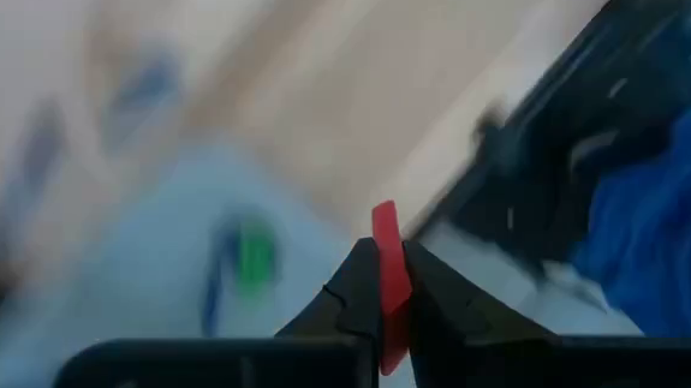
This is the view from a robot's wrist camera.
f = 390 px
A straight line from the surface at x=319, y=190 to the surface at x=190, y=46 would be 0.118 metres long.
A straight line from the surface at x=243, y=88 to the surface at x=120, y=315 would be 0.168 metres long.
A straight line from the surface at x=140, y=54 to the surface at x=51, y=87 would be 0.047 metres long.
